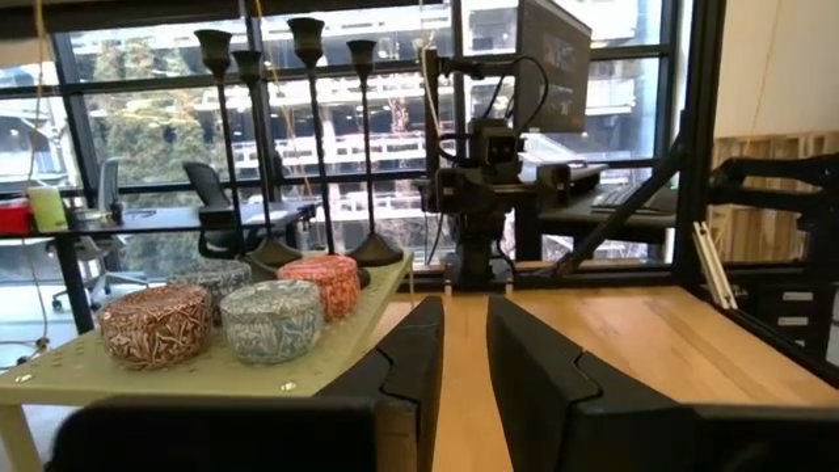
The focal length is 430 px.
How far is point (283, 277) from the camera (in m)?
0.31
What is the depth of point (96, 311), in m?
3.05
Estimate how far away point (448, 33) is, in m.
3.25
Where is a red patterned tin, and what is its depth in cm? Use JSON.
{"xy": [331, 270], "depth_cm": 31.7}
